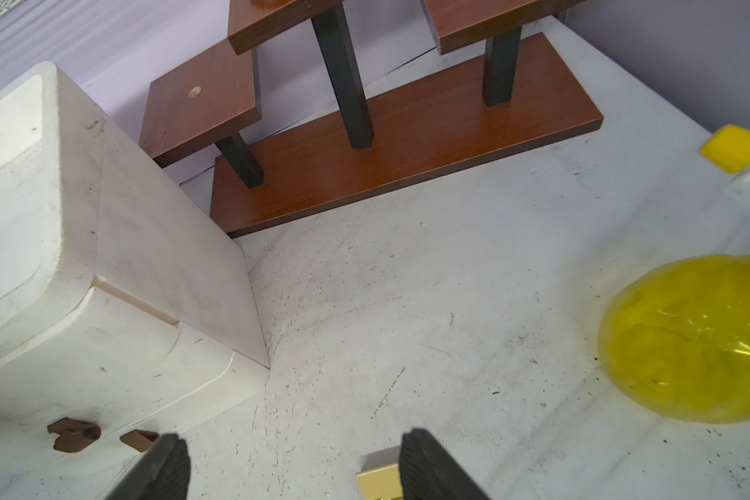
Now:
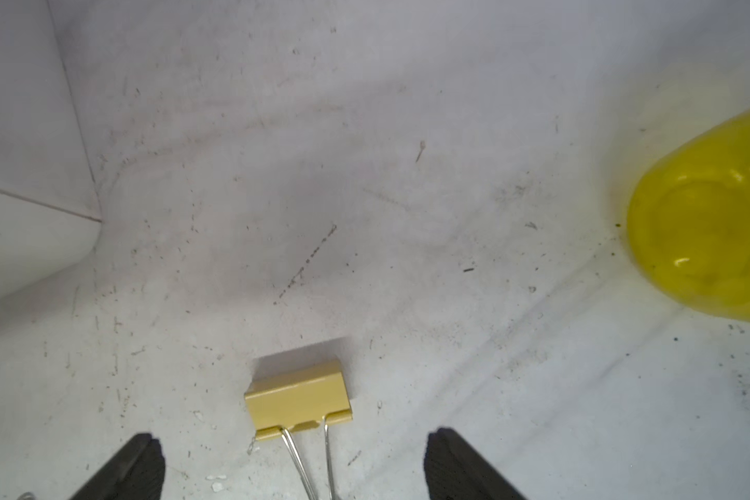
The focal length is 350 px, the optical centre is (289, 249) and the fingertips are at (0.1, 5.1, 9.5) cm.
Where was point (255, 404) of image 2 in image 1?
[362, 482]
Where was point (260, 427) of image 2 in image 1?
out of view
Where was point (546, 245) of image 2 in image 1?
[547, 374]
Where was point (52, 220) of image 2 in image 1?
[252, 367]
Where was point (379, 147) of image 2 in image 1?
[426, 318]
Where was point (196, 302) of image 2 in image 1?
[324, 417]
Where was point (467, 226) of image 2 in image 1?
[489, 364]
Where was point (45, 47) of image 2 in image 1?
[245, 280]
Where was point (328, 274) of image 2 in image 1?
[403, 398]
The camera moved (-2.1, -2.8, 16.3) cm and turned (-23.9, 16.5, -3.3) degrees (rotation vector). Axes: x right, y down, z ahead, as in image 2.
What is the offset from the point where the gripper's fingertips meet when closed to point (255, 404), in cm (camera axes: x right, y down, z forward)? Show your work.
In image 1: (362, 482)
Lens distortion: small, but non-square pixels can throw off triangulation
Estimated depth: about 17.9 cm
Right of the camera: about -1.7 cm
Down from the camera: about 7.4 cm
Offset = (right, down, depth) - fingertips = (-1.7, 7.4, 17.9) - (0.1, 5.1, 9.5) = (-1.8, 2.3, 8.4) cm
Between the fingers? no
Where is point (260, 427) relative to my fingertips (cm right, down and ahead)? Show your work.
In image 1: out of view, so can't triangulate
Estimated depth: about 18.2 cm
Right of the camera: about -1.5 cm
Down from the camera: about 8.6 cm
Offset = (right, down, depth) - fingertips = (-1.5, 8.6, 18.2) - (0.1, 5.1, 9.5) = (-1.6, 3.5, 8.7) cm
Between the fingers? no
